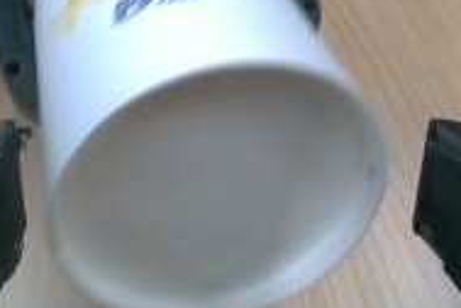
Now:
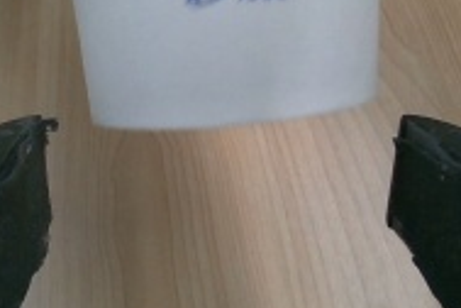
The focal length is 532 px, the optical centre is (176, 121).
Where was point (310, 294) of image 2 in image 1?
out of view
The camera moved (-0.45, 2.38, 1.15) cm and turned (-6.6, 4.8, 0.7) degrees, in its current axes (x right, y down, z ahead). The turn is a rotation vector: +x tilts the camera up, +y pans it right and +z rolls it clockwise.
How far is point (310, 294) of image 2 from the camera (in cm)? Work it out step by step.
Same point in image 1: out of view, so can't triangulate
Depth by eye ≈ 18.4 cm
